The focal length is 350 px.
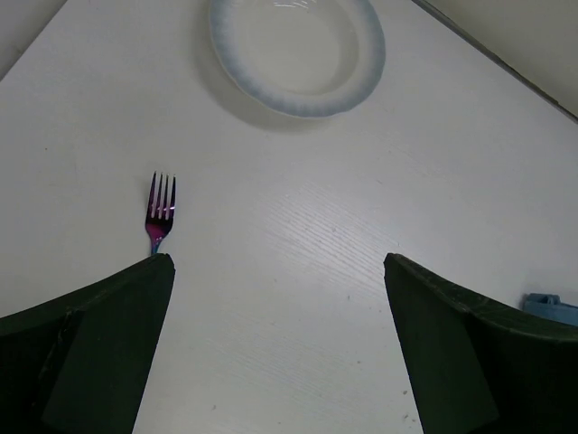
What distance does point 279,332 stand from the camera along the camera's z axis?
38.1 cm

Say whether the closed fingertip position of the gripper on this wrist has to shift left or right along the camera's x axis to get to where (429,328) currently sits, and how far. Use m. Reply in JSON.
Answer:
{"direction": "right", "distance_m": 0.047}

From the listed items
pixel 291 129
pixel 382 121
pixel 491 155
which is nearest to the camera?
pixel 291 129

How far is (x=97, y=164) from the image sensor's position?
35.2 centimetres

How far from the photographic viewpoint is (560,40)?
0.49m

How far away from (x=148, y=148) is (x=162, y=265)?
26.7cm

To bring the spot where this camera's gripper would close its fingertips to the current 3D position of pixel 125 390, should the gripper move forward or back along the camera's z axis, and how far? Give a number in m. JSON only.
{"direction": "back", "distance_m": 0.042}

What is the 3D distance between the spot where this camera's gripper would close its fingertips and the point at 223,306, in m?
0.24

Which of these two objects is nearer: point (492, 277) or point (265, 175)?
point (265, 175)

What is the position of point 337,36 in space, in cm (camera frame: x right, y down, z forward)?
(5.9, -23.9, 45.2)

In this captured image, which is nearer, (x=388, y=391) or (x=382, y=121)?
(x=388, y=391)

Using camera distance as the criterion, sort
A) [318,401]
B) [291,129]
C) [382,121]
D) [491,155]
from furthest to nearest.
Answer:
[491,155] > [382,121] > [291,129] > [318,401]

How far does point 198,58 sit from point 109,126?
0.12 m

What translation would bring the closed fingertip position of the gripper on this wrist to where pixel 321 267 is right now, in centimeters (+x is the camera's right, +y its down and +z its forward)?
(4.1, 3.5, 25.5)

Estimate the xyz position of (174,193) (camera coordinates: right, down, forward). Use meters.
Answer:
(-0.118, -0.028, 0.357)

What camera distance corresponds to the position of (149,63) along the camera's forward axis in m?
0.38

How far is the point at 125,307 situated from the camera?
0.11 metres

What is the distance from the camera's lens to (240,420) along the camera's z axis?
35.7 centimetres

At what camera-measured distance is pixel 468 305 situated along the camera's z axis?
0.09 metres

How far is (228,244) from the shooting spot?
37.8cm

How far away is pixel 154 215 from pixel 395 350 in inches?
12.24

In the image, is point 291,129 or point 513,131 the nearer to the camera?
point 291,129

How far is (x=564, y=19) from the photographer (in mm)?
467

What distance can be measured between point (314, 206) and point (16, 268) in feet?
0.98

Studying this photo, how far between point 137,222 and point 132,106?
4.88 inches

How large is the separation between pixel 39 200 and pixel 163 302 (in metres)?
0.28

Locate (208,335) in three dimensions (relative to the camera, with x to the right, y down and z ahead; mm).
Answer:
(-85, 116, 360)
